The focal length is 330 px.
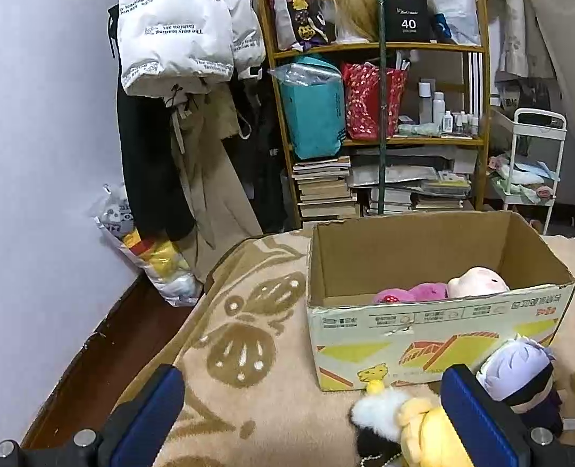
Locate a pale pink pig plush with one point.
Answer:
[477, 281]

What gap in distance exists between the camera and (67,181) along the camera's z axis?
0.874 metres

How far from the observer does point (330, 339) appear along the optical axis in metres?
0.247

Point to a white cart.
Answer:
(533, 168)

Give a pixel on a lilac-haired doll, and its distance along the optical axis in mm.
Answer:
(523, 381), 201 mm

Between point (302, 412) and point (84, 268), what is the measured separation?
3.169 ft

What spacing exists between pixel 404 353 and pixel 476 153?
1020 mm

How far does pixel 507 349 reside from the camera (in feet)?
0.747

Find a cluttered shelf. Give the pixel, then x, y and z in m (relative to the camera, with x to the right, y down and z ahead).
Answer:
(376, 131), at (0.277, -0.331, 0.987)

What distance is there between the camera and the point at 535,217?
1.152 m

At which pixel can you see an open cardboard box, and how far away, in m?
(435, 325), 0.231 m

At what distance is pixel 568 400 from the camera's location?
206mm

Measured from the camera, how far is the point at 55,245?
839 millimetres

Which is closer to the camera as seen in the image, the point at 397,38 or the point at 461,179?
the point at 397,38

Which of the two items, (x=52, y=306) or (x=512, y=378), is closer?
(x=512, y=378)

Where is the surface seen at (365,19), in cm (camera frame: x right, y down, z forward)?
(22.5, -68.2, 85.1)

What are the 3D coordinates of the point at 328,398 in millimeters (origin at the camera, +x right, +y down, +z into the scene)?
(38, 159, 287)

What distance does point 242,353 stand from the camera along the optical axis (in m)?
0.369

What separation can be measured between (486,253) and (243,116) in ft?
3.173

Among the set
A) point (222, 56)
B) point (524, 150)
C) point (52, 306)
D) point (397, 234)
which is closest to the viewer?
point (397, 234)

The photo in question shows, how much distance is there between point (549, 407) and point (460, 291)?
148 millimetres

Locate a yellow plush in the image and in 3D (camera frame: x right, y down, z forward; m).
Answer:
(435, 461), at (0.096, 0.147, 0.160)

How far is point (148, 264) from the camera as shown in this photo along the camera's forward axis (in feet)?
3.453
